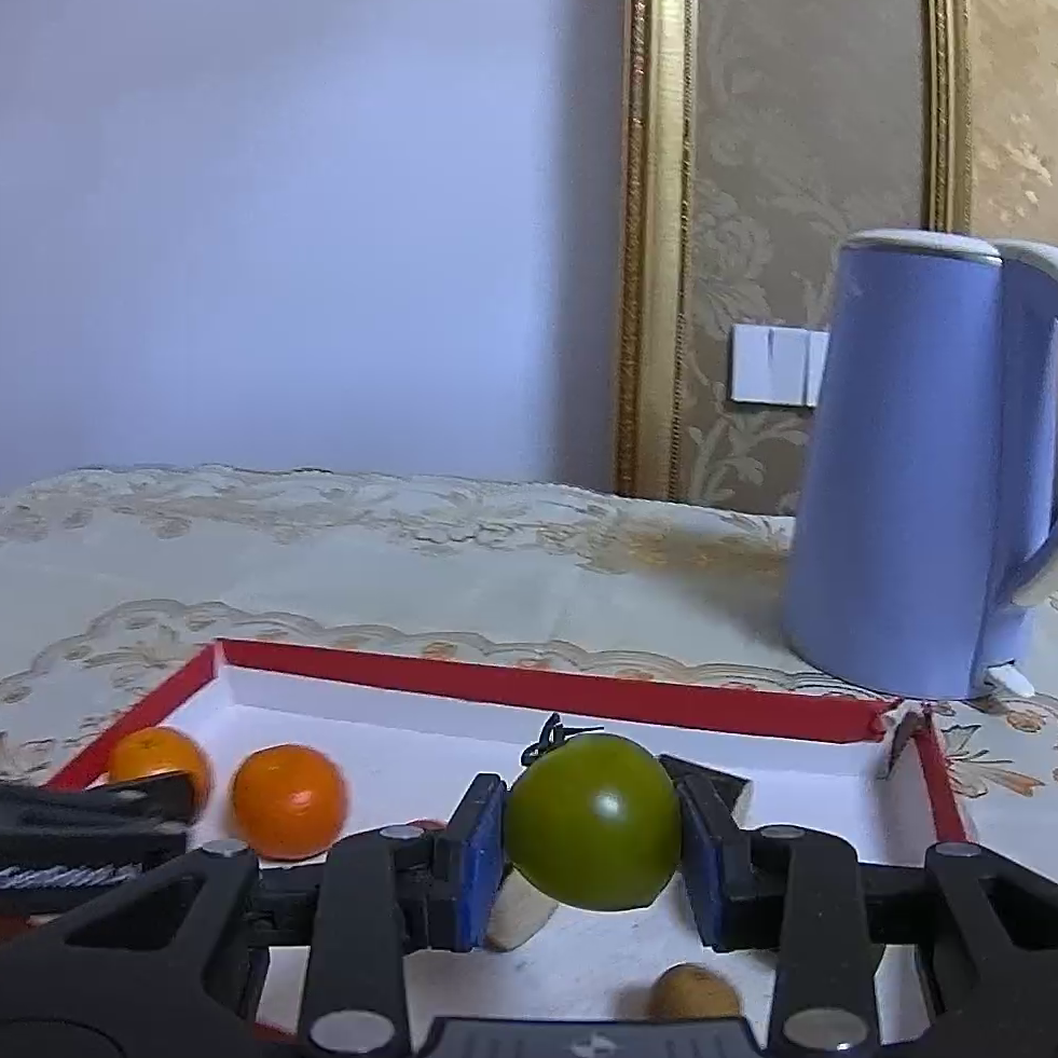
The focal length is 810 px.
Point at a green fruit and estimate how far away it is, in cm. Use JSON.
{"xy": [593, 836], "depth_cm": 12.2}
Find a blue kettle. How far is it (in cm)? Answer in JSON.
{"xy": [935, 477], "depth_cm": 35.9}
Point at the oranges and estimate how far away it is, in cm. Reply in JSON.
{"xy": [290, 800], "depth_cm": 26.2}
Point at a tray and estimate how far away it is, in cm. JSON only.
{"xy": [555, 687], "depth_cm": 34.0}
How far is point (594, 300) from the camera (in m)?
0.960
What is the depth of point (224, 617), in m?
0.462
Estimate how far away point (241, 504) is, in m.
0.673
